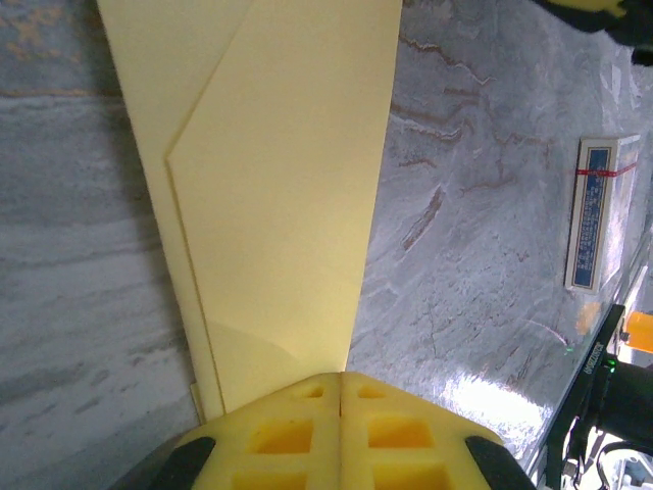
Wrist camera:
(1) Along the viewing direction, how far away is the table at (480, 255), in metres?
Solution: Close to 0.147 m.
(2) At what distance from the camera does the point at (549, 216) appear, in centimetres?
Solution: 20.0 cm, roughly.
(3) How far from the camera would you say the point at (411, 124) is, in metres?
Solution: Its depth is about 0.104 m.
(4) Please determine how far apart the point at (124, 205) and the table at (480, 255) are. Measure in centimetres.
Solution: Close to 12.4 cm.
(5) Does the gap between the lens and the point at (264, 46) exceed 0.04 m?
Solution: yes
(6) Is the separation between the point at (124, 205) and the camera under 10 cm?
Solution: yes
